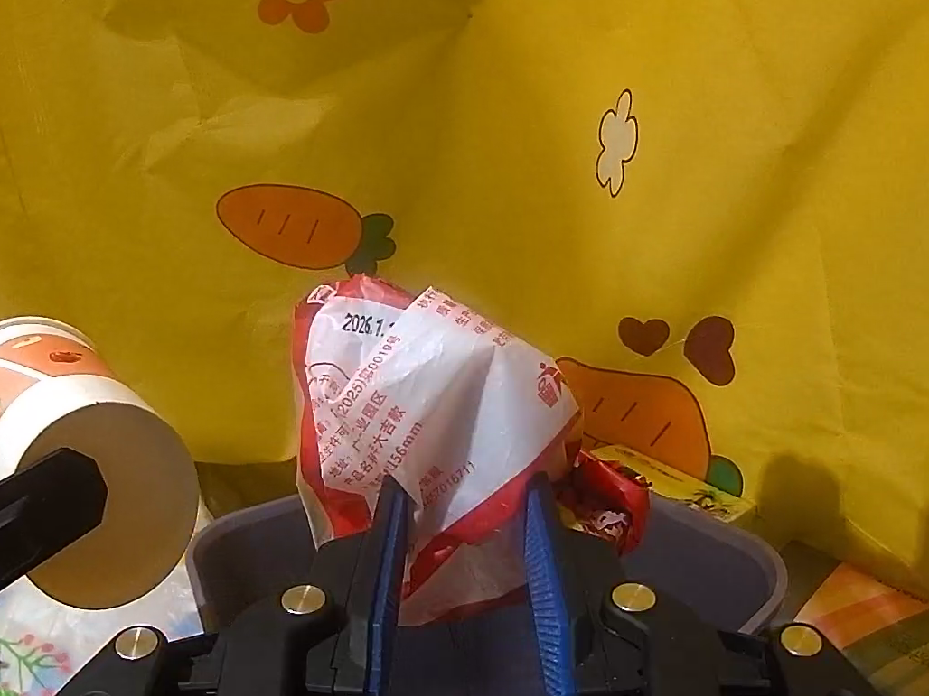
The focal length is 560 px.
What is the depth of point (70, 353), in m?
0.13
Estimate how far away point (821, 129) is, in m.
0.23
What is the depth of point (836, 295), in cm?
26.1
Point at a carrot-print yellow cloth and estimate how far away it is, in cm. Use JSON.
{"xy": [781, 97], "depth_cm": 23.9}
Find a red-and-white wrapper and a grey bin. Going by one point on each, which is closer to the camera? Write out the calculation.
Red-and-white wrapper: at (414, 390), depth ≈ 11.0 cm
Grey bin: at (469, 663), depth ≈ 40.2 cm
Comparison: 11.0 < 40.2
Closer: red-and-white wrapper
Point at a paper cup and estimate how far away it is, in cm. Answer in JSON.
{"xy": [27, 390], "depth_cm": 10.3}
